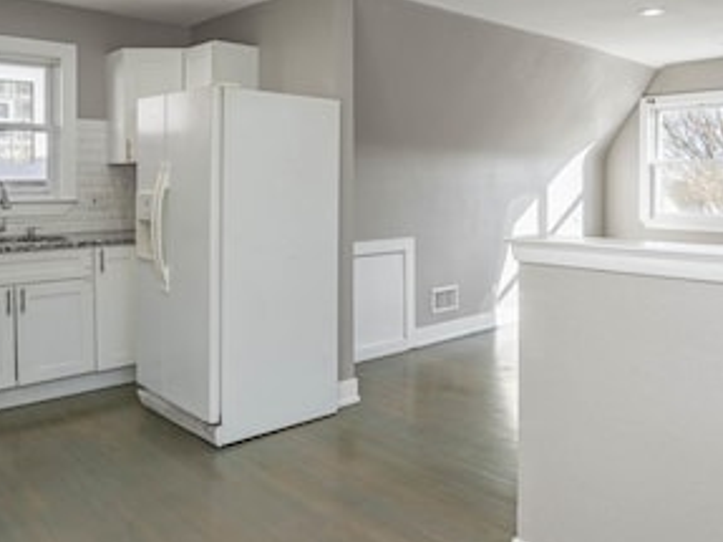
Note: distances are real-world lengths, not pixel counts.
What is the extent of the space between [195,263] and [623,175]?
502 centimetres

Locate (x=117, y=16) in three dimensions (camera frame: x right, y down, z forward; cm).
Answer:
(-165, -177, 487)

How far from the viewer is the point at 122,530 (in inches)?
111

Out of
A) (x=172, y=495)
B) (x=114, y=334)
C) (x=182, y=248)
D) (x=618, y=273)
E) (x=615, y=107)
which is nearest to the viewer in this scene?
(x=618, y=273)

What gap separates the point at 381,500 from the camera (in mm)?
2967

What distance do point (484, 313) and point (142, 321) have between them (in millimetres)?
3103

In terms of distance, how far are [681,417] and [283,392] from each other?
2.34 meters

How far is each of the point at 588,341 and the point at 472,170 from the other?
3996 mm

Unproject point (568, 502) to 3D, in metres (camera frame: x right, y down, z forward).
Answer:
(0.65, 0.71, 2.15)

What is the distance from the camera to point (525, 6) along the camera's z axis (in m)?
4.29

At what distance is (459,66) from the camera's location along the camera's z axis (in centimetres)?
487

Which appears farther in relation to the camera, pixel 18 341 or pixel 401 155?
pixel 401 155

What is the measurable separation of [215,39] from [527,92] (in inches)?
97.5

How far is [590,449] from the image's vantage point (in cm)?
207

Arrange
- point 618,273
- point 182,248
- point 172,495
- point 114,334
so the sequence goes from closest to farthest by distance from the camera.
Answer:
point 618,273, point 172,495, point 182,248, point 114,334

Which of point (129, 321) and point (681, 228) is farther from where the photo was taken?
point (681, 228)

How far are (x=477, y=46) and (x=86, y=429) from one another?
3.44 meters

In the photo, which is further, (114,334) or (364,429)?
(114,334)

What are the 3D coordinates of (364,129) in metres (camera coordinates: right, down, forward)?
(0.04, -1.02, 4.90)

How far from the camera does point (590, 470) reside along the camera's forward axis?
6.80 ft

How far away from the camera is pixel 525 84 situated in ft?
17.8

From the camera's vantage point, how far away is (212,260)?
350cm

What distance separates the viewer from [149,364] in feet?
13.5
